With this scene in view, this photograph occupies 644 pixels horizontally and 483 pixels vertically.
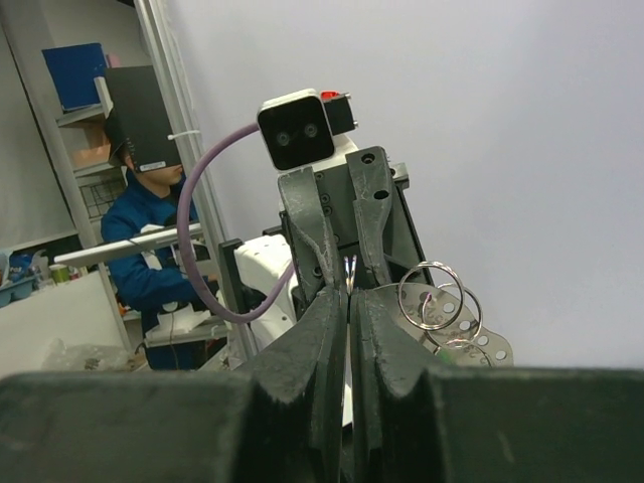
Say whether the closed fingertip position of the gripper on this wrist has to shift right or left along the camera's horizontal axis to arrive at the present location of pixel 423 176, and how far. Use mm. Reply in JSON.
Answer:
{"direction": "right", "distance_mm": 149}

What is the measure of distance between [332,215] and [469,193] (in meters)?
0.465

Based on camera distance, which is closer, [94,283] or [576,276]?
[576,276]

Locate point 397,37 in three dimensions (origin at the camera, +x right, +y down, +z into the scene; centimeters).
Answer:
(11.3, -30.0, 63.3)

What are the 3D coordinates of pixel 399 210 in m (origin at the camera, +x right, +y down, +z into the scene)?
(0.044, -0.017, 0.243)

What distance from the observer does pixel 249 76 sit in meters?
0.713

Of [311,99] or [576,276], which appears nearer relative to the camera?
[311,99]

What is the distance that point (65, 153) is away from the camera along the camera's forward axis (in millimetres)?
2810

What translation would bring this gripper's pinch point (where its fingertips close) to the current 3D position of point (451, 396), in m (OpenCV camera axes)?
(0.001, -0.005, -0.114)

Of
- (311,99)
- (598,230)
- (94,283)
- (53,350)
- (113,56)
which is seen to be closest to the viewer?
(311,99)

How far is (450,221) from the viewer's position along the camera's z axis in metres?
0.677

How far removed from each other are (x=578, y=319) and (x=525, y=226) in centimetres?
17.3

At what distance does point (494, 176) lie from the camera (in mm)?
642

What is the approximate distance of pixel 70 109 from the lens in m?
2.667

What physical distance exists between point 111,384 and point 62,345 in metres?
2.852

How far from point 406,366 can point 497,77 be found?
0.636 m

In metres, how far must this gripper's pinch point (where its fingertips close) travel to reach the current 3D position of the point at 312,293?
0.091

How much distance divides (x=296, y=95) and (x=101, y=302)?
281.8 centimetres

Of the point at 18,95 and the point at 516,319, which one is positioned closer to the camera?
the point at 516,319

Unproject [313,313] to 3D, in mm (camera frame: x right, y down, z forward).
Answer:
(-2, 18, 113)

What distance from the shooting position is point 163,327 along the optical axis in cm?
144.1

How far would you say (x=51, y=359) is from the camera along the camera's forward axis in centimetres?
240.5

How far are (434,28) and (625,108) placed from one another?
0.291m

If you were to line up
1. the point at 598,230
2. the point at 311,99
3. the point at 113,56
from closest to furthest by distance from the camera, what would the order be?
the point at 311,99, the point at 598,230, the point at 113,56

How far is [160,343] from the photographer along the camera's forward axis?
4.678 ft

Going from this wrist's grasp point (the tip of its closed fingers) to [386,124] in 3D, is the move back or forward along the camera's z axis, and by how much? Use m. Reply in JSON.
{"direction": "forward", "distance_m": 0.520}

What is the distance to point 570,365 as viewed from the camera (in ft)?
2.226
